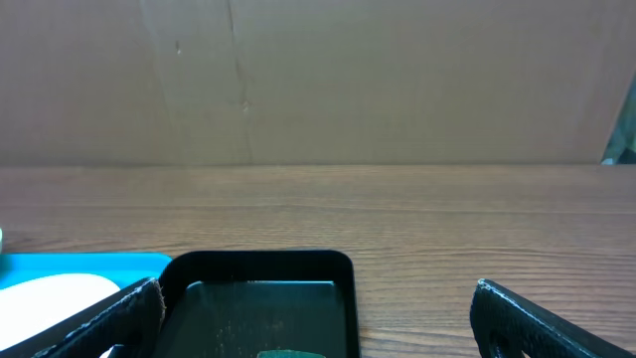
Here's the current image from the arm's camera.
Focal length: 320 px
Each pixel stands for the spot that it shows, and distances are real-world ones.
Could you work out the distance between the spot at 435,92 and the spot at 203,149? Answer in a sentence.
The distance from the spot at 435,92 to the spot at 203,149 is 17.8 in.

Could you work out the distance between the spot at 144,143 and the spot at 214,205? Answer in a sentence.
The distance from the spot at 144,143 to the spot at 214,205 is 10.0 in.

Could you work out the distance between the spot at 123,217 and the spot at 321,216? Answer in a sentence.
The distance from the spot at 123,217 to the spot at 321,216 is 12.0 in.

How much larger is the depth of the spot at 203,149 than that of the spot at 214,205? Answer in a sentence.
In this image, the spot at 203,149 is behind the spot at 214,205 by roughly 5.0 in.

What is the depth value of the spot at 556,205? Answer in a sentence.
In this image, the depth of the spot at 556,205 is roughly 18.6 in.

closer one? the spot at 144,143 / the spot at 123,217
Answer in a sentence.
Comparing how far the spot at 144,143 and the spot at 123,217 are from the camera, the nearer is the spot at 123,217.

